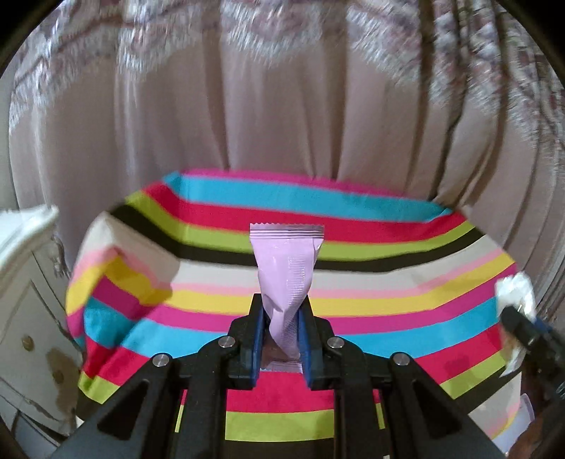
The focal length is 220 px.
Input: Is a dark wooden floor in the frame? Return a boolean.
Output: false
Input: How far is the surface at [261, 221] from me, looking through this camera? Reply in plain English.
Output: 505 mm or so.
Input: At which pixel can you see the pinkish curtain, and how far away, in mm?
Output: [283, 106], 391 mm
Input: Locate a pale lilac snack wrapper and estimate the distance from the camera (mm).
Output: [287, 268], 102 mm
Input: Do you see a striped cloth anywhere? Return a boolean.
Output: true
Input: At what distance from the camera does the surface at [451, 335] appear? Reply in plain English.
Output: Looks like 305 mm.
